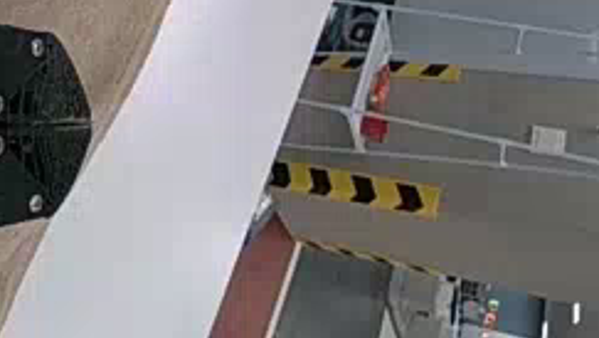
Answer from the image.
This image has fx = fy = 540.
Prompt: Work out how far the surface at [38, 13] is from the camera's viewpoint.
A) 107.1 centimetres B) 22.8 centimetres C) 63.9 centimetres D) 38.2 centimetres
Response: B)

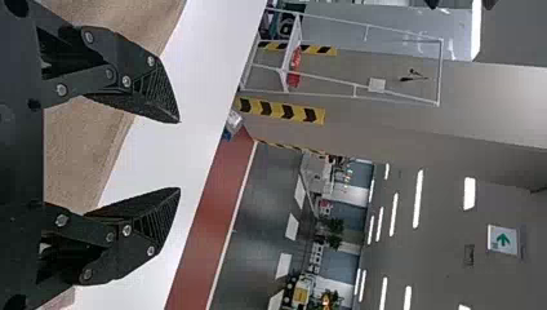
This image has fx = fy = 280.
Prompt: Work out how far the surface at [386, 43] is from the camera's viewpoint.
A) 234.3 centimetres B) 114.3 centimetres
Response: A)

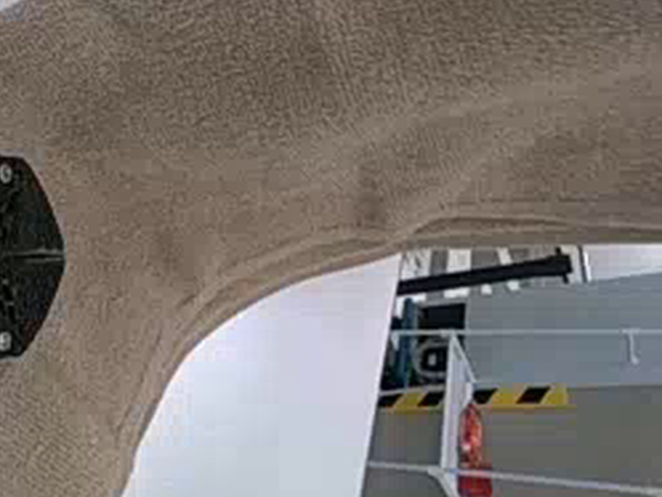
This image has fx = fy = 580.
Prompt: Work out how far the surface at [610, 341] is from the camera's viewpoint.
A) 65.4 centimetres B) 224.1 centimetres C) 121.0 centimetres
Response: B)

